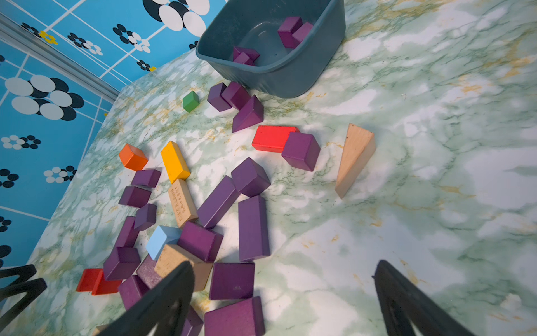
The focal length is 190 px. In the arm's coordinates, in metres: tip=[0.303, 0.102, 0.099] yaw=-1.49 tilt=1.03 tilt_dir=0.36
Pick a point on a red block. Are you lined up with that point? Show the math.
Red block: at (271, 137)
Going straight down, the gripper lands at: (322, 274)
Error right in the picture ≈ -0.046 m
Error up in the picture ≈ 0.143 m
Picture right, in the arm's axes = (cos(yaw), sin(yaw)) = (cos(-1.49), sin(-1.49)) = (0.081, -0.997)
Picture up, in the arm's axes = (-sin(yaw), cos(yaw)) = (0.997, 0.081)
Move = error right · picture right + error up · picture up = -0.046 · (0.081, -0.997) + 0.143 · (0.997, 0.081) = (0.139, 0.057) m
Goal = tip + move = (0.303, 0.102) + (0.139, 0.057) = (0.442, 0.159) m
Distance to move = √(0.139² + 0.057²) = 0.150 m
Lined up (within 0.02 m)? 0.150 ≥ 0.02, so no
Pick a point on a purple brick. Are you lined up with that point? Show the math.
Purple brick: at (254, 249)
Going straight down, the gripper lands at: (322, 274)
Error right in the picture ≈ -0.063 m
Error up in the picture ≈ 0.020 m
Picture right, in the arm's axes = (cos(yaw), sin(yaw)) = (cos(-1.49), sin(-1.49)) = (0.081, -0.997)
Picture up, in the arm's axes = (-sin(yaw), cos(yaw)) = (0.997, 0.081)
Move = error right · picture right + error up · picture up = -0.063 · (0.081, -0.997) + 0.020 · (0.997, 0.081) = (0.015, 0.064) m
Goal = tip + move = (0.303, 0.102) + (0.015, 0.064) = (0.318, 0.166) m
Distance to move = √(0.015² + 0.064²) = 0.066 m
Lined up (within 0.02 m)? 0.066 ≥ 0.02, so no
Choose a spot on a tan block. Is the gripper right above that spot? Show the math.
Tan block: at (183, 207)
Going straight down, the gripper lands at: (322, 274)
Error right in the picture ≈ -0.182 m
Error up in the picture ≈ 0.075 m
Picture right, in the arm's axes = (cos(yaw), sin(yaw)) = (cos(-1.49), sin(-1.49)) = (0.081, -0.997)
Picture up, in the arm's axes = (-sin(yaw), cos(yaw)) = (0.997, 0.081)
Move = error right · picture right + error up · picture up = -0.182 · (0.081, -0.997) + 0.075 · (0.997, 0.081) = (0.060, 0.188) m
Goal = tip + move = (0.303, 0.102) + (0.060, 0.188) = (0.363, 0.290) m
Distance to move = √(0.060² + 0.188²) = 0.197 m
Lined up (within 0.02 m)? 0.197 ≥ 0.02, so no
